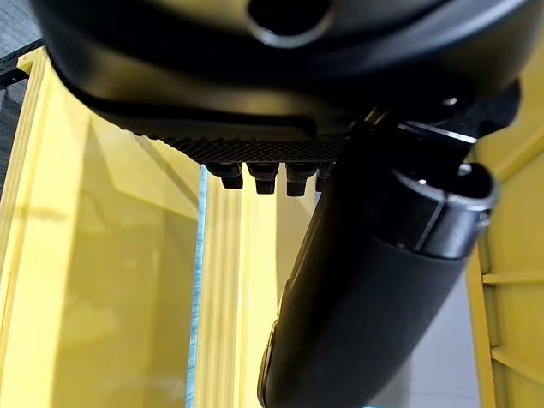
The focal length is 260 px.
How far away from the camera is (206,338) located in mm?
275

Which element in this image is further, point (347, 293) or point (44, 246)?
point (44, 246)

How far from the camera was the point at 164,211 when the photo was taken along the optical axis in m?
0.702

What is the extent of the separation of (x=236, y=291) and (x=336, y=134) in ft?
0.815

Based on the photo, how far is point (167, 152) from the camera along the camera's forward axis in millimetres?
727

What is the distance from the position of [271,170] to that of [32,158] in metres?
0.492

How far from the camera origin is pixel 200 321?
0.284 meters

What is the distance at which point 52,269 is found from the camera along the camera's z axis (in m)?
0.454

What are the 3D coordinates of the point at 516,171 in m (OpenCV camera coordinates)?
(0.428, -0.056, 0.434)

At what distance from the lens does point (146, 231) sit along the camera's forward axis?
0.644 meters

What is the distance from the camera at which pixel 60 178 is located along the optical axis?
480mm

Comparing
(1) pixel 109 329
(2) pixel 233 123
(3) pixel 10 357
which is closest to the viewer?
(2) pixel 233 123

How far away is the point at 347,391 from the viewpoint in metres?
0.077

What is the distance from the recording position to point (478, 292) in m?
0.508

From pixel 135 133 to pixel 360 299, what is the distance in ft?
0.238

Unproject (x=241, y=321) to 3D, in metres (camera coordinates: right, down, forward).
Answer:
(-0.032, 0.124, 0.269)

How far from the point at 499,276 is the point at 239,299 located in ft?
1.684

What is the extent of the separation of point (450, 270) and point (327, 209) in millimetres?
31

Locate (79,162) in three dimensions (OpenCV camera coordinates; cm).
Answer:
(-36.2, -7.8, 51.2)

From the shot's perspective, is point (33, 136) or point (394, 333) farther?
point (33, 136)

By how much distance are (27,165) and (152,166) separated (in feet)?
0.845

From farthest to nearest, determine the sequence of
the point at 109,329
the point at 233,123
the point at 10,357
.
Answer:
the point at 109,329, the point at 10,357, the point at 233,123

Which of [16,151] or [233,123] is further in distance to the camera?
[16,151]
